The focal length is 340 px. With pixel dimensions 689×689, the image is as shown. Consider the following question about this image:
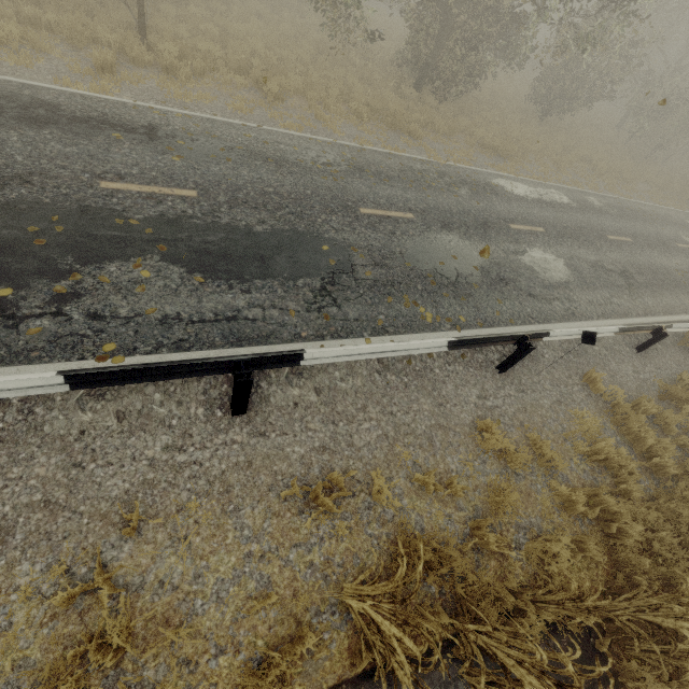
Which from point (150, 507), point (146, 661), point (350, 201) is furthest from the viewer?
point (350, 201)

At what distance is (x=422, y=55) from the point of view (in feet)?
49.1

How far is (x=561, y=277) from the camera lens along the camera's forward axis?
948 centimetres

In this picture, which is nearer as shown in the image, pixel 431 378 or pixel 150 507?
pixel 150 507

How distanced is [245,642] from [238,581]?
508 mm

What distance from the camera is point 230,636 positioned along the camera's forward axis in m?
3.34

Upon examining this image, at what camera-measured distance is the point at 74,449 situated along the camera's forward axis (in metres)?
3.82

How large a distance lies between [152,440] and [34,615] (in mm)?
1693

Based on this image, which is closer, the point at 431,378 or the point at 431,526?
the point at 431,526

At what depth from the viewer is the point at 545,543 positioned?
4.63 metres

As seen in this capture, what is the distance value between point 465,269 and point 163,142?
284 inches

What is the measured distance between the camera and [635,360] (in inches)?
340

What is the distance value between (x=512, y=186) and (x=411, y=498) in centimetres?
1224

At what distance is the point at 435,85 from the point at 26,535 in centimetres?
2171

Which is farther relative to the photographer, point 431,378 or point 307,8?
point 307,8

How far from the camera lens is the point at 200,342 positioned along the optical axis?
16.0 ft

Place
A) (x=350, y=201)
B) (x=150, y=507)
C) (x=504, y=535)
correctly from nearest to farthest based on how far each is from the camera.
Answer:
1. (x=150, y=507)
2. (x=504, y=535)
3. (x=350, y=201)

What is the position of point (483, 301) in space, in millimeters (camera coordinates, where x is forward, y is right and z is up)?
(7652, 3097, 945)

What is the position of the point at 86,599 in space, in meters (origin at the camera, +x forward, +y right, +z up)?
(3.17, -2.37, -2.34)

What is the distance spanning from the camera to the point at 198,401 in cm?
455

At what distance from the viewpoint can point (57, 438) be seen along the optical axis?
151 inches

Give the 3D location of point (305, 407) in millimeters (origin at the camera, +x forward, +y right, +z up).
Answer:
(5004, -571, -915)

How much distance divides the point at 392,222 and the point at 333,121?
5686 mm
